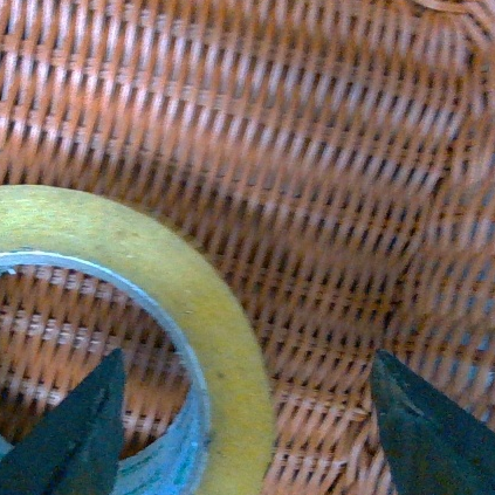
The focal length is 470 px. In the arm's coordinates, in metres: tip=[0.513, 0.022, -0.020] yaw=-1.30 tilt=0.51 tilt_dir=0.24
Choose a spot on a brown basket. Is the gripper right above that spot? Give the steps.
Brown basket: at (355, 133)
Spot straight below the gripper: (236, 359)
Error right in the image ≈ 0.042 m
Error up in the image ≈ 0.062 m
Image right, in the arm's axes = (cos(yaw), sin(yaw)) = (cos(-1.30), sin(-1.30)) = (0.267, -0.964)
Image up, in the arm's axes = (-sin(yaw), cos(yaw)) = (0.964, 0.267)
Move = error right × image right + error up × image up = 0.042 × (0.267, -0.964) + 0.062 × (0.964, 0.267) = (0.071, -0.024) m
Goal = tip + move = (0.513, 0.022) + (0.071, -0.024) = (0.584, -0.002) m
Length of the move = √(0.071² + (-0.024)²) = 0.075 m
Lined up (within 0.02 m)? 0.075 ≥ 0.02, so no
